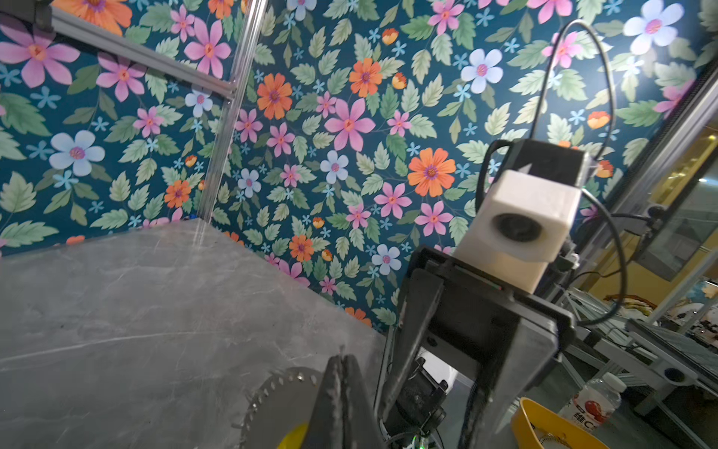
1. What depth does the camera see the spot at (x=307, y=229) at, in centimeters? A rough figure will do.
81
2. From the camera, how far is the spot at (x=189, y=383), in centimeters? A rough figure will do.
40
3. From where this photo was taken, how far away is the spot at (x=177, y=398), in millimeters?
381
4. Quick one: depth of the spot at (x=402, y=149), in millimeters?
675
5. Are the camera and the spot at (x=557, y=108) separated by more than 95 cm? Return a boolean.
False
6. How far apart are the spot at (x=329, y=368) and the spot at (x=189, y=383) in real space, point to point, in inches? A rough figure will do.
18
